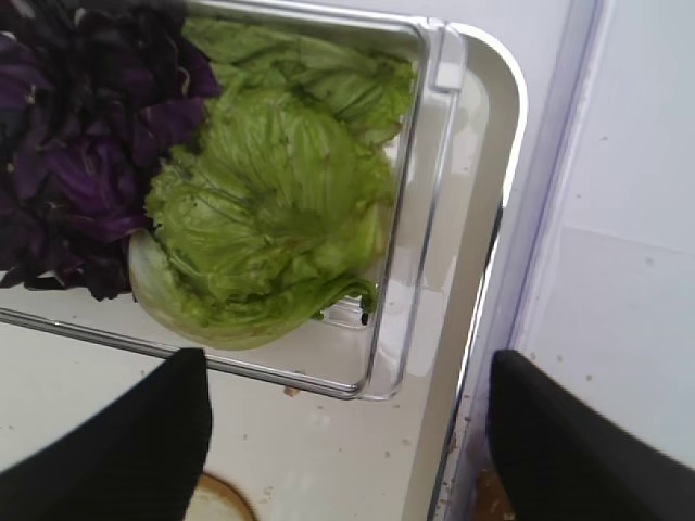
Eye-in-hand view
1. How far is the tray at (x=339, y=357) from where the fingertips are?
about 13.2 centimeters
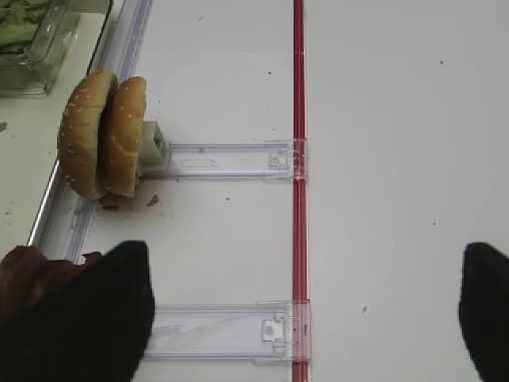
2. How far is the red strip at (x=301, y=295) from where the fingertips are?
about 23.3 centimeters
